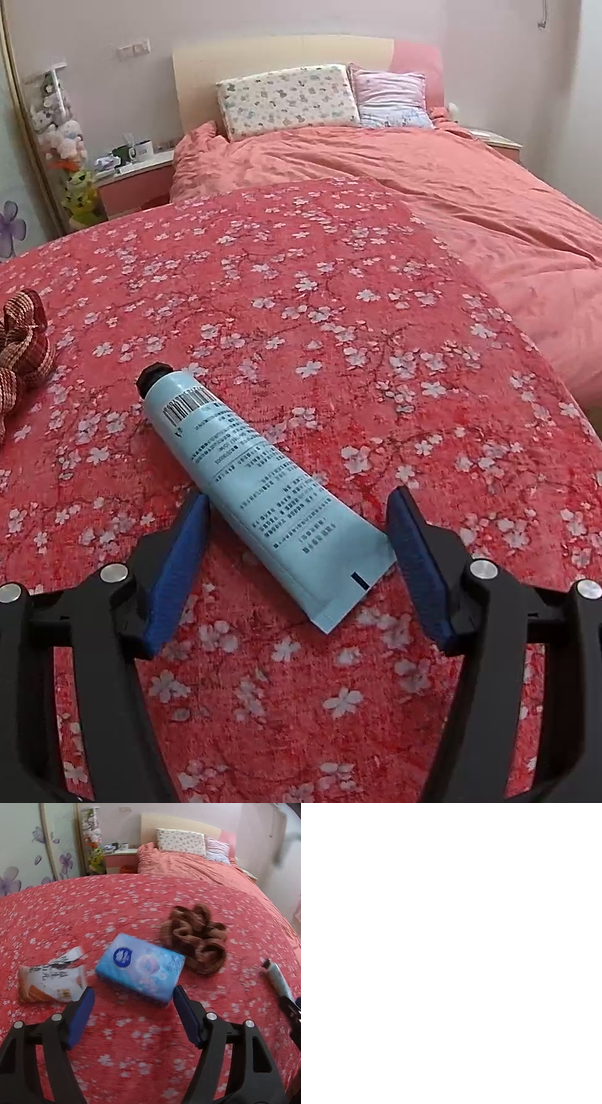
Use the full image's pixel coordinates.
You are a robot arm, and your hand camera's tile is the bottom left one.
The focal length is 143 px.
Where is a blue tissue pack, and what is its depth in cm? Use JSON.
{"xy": [140, 967], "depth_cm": 12.7}
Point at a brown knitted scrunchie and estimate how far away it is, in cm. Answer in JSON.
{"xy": [195, 939], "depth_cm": 13.8}
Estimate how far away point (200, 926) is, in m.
0.15
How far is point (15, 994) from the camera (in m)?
0.12
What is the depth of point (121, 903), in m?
0.23
